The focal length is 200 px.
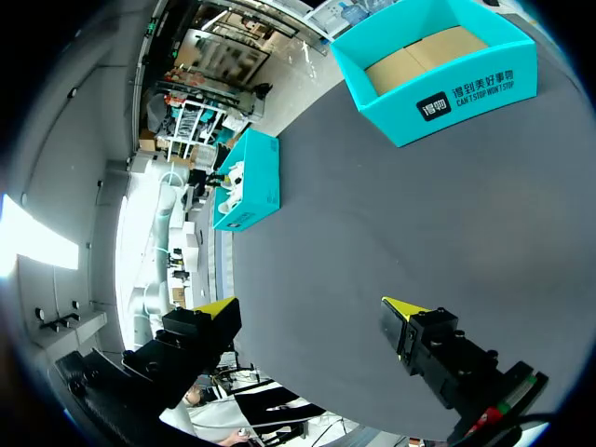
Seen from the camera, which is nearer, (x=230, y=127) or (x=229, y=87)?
(x=229, y=87)

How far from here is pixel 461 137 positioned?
0.799 feet

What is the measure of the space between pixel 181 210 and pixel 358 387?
480.7cm

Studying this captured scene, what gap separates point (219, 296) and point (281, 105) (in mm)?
2574

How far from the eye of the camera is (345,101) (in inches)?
18.29

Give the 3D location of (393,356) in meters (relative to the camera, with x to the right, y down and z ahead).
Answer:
(0.164, 0.252, 0.304)

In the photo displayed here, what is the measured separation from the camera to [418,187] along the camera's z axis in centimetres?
31.3

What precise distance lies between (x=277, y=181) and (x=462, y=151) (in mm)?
565

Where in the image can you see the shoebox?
[247, 186]

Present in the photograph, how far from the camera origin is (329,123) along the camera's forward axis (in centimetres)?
50.5

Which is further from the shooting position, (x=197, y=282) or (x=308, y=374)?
(x=197, y=282)

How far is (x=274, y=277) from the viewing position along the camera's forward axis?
2.093 ft

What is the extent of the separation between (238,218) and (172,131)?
12.069 feet

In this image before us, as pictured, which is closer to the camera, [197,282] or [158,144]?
[197,282]

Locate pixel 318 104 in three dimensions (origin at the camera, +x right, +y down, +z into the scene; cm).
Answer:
(2.6, -40.8, 54.8)

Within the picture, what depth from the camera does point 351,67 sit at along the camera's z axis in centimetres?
32.7

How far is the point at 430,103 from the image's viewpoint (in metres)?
0.216

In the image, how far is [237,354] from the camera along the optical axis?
5.430 ft
